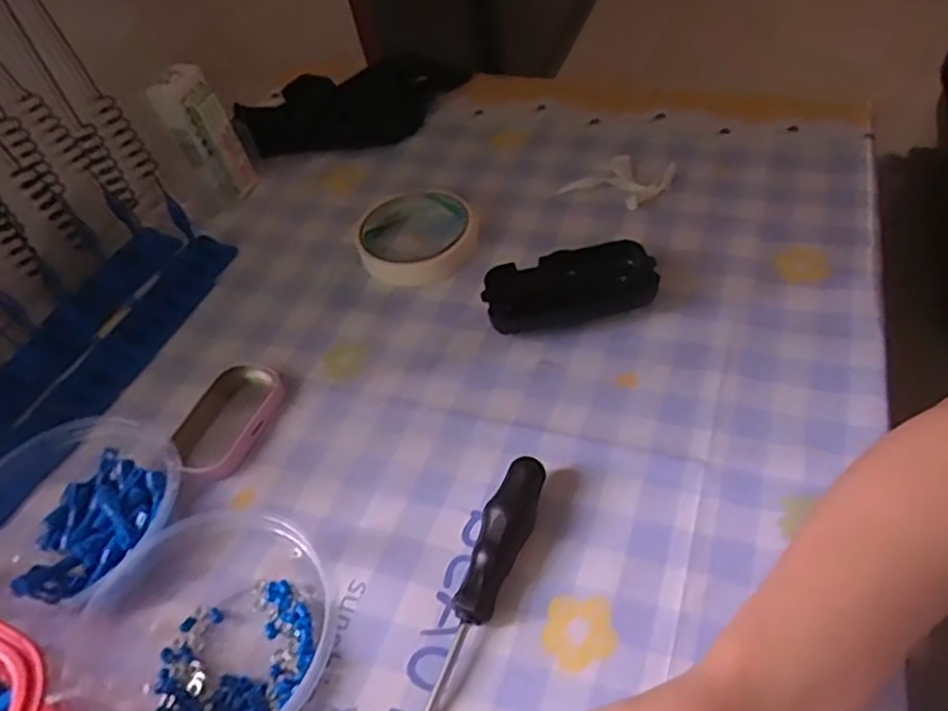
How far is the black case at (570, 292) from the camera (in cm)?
47.4
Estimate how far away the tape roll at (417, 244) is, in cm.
52.3
